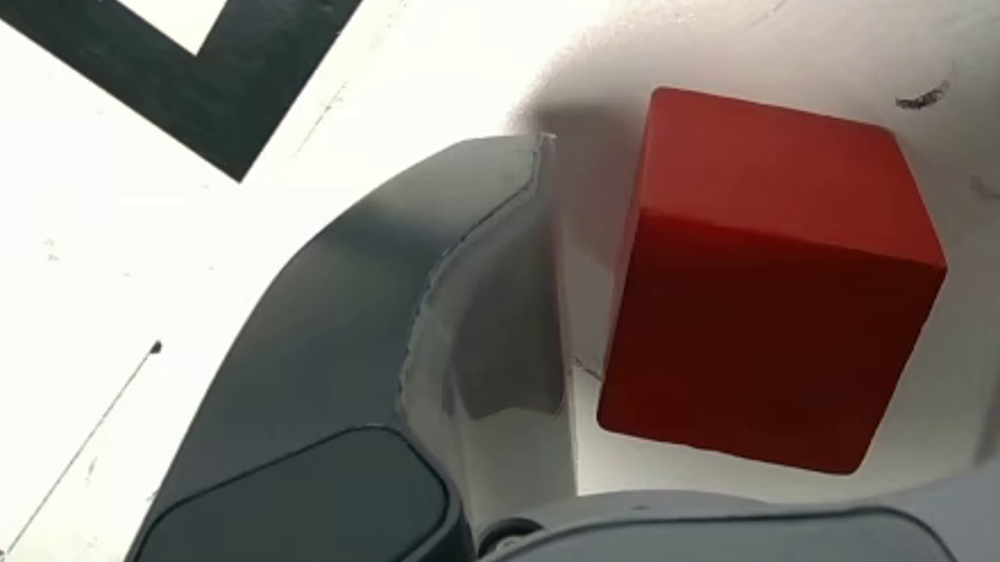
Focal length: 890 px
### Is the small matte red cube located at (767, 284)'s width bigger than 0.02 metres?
yes

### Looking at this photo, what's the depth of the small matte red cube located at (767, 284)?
11.5 centimetres

